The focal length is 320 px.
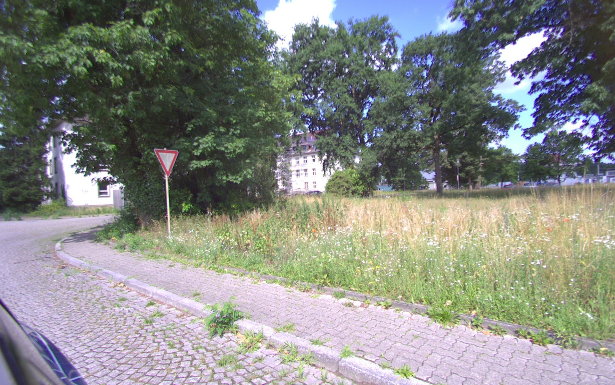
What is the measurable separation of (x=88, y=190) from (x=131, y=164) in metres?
39.2

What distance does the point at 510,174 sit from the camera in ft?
225

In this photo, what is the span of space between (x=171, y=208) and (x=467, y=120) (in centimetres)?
2948

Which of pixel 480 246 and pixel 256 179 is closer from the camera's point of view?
pixel 480 246

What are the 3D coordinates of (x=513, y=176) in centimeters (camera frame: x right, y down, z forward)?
(4739, -321, 7165)

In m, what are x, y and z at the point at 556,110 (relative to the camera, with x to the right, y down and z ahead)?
(16.80, -5.19, 21.15)

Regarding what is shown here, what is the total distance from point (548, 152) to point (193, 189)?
76461mm

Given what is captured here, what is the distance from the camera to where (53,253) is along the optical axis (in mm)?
10327

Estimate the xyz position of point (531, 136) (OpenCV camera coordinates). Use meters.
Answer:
(15.49, -3.64, 21.65)

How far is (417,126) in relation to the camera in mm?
30522

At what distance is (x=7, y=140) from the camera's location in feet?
122

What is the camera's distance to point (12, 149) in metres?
37.9

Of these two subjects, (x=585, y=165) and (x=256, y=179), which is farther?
(x=585, y=165)

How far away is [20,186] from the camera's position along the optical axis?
37.9 meters

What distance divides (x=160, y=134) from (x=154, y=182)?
170 centimetres

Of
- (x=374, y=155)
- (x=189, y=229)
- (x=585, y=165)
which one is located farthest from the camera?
(x=585, y=165)

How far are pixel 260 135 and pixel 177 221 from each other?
6084mm

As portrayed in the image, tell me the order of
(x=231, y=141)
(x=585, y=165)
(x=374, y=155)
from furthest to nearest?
(x=585, y=165) > (x=374, y=155) > (x=231, y=141)

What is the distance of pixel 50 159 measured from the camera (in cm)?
4683

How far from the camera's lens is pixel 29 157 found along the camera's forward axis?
3895 centimetres

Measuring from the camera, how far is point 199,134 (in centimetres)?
1171

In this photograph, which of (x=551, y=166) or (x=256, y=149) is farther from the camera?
(x=551, y=166)

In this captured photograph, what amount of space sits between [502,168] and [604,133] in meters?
54.2
